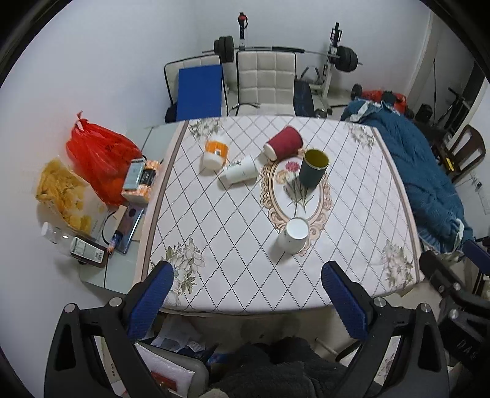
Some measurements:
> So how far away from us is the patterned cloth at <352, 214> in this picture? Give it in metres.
0.493 m
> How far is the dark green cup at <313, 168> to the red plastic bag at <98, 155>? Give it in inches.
25.0 in
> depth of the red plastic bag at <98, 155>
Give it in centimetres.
43.7 cm
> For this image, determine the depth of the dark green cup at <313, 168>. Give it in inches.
17.6 in
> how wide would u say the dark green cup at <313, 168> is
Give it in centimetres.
6.6 cm
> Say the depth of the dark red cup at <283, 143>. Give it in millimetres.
539 mm
